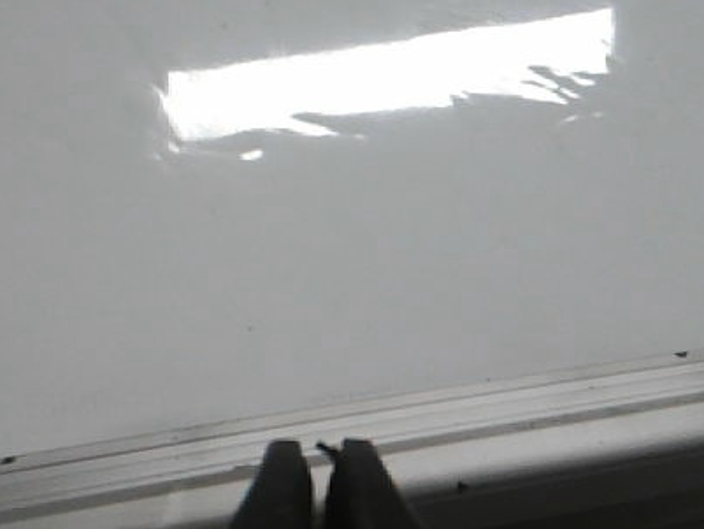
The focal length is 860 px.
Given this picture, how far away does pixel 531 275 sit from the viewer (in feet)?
0.603

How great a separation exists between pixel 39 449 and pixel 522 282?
0.330 ft

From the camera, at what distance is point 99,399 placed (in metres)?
0.158

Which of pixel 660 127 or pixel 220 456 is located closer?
pixel 220 456

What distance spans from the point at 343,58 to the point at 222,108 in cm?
3.0

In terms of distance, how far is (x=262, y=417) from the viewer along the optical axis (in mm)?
164

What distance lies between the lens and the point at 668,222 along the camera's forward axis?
19.5 centimetres

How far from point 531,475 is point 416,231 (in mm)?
53

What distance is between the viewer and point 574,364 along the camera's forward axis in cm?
17.9

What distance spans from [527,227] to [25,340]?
0.342 feet

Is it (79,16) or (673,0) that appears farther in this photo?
(673,0)

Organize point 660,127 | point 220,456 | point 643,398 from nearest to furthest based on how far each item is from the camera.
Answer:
point 220,456, point 643,398, point 660,127

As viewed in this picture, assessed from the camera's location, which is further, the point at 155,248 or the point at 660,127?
the point at 660,127

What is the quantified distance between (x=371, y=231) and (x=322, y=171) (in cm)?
1.6

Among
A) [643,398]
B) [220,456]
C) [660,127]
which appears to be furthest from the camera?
[660,127]

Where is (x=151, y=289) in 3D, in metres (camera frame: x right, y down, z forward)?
(-0.039, 0.005, 0.166)

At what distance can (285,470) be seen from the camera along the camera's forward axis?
101 mm

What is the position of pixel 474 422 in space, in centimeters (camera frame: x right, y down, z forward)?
(2.4, 3.0, 16.8)

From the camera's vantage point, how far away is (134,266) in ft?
0.545

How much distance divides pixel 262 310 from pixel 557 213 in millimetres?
69

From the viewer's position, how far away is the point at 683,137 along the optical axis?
0.666 feet

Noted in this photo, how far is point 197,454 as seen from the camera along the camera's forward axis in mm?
157

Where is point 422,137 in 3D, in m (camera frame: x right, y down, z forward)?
(0.015, -0.027, 0.188)
